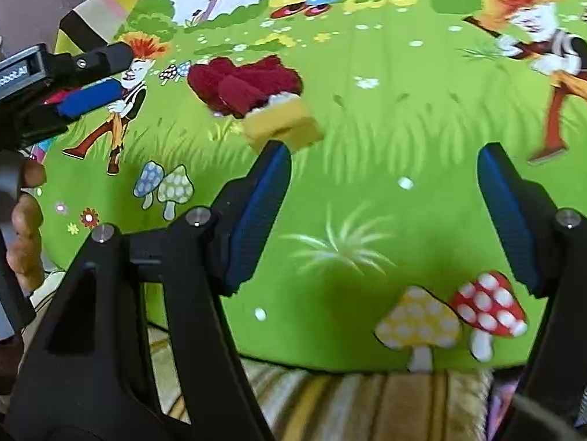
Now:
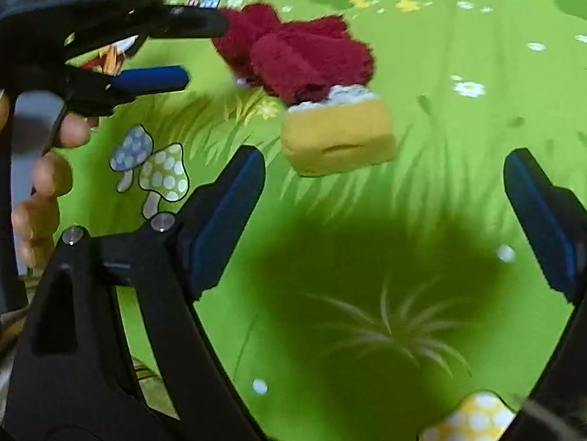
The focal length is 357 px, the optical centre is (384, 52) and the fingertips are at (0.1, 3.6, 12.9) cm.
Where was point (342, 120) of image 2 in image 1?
[278, 114]
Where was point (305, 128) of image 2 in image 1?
[256, 124]
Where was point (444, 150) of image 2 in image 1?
[354, 125]
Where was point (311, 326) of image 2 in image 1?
[282, 257]
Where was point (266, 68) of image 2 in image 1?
[229, 97]
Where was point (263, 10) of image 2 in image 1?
[222, 62]
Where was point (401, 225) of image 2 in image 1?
[332, 177]
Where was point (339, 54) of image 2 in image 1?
[276, 78]
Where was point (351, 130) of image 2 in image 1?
[284, 119]
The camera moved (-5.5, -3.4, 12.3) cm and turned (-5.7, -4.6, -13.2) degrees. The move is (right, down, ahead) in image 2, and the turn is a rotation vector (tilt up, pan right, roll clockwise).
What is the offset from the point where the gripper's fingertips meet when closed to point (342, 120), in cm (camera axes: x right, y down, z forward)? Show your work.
In image 1: (278, 114)
Lens distortion: small
Without the rotation = (278, 114) rotated by (5.7, 4.6, 13.2) degrees = (302, 56)
Shift in y = 56 - 120 = -64 px
Pixels from centre = 56 - 52 = 4 px
Depth = (focal length * move down - pixels from centre * move ahead) / shift = (357 * (-3.4) - 4 * 12.3) / (-64) = (-1213.8 - 49.2) / (-64) = -1263 / (-64) = 19.7 cm
Right of the camera = (x - centre x) * depth / focal length = (342 - 384) * 19.7 / 357 = -2.3 cm
Down from the camera = (y - centre y) * depth / focal length = (120 - 52) * 19.7 / 357 = 3.8 cm
Offset = (right, down, depth) - fingertips = (-2.3, 3.8, 19.7) - (0.1, 3.6, 12.9) = (-2.4, 0.2, 6.8) cm
Between the fingers? no
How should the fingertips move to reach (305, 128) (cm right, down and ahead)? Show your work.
In image 1: (256, 124)
Lens distortion: small
Without the rotation = (256, 124) rotated by (5.7, 4.6, 13.2) degrees = (280, 60)
Shift in y = 60 - 128 = -68 px
Pixels from centre = 60 - 52 = 8 px
Depth = (focal length * move down - pixels from centre * move ahead) / shift = (357 * (-3.4) - 8 * 12.3) / (-68) = (-1213.8 - 98.4) / (-68) = -1312.2 / (-68) = 19.3 cm
Right of the camera ≈ -4.5 cm
Down from the camera ≈ 4.2 cm
Offset = (right, down, depth) - fingertips = (-4.5, 4.2, 19.3) - (0.1, 3.6, 12.9) = (-4.6, 0.6, 6.4) cm
Between the fingers? no
